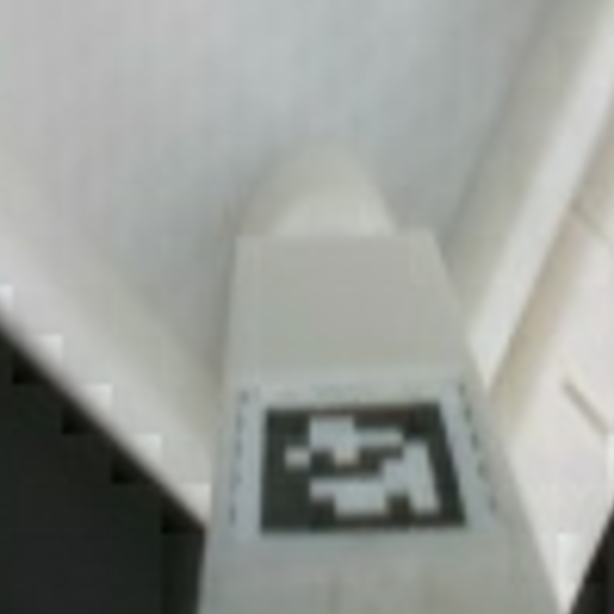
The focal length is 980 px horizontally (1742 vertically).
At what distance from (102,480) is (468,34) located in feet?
0.29

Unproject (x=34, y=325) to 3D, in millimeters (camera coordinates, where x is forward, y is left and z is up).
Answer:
(164, 46, -2)

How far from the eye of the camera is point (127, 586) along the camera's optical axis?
0.658 feet

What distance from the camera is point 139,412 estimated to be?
167 mm

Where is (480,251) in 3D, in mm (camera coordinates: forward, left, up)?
(184, -33, 6)

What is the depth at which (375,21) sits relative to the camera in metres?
0.18

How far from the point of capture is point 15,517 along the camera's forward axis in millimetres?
196

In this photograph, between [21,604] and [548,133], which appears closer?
[548,133]

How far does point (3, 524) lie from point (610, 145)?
12.3cm

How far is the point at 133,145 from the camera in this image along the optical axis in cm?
18.5

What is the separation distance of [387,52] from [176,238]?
0.04m

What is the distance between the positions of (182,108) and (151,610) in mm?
60

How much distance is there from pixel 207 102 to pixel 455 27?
48 mm

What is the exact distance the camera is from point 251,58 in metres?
0.18

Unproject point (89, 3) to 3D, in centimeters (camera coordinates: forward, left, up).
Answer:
(18.0, 4.0, 3.1)

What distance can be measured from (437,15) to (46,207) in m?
0.08

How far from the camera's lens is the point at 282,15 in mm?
183

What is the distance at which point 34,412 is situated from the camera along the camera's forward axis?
0.19 meters

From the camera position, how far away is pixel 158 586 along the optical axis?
201 mm
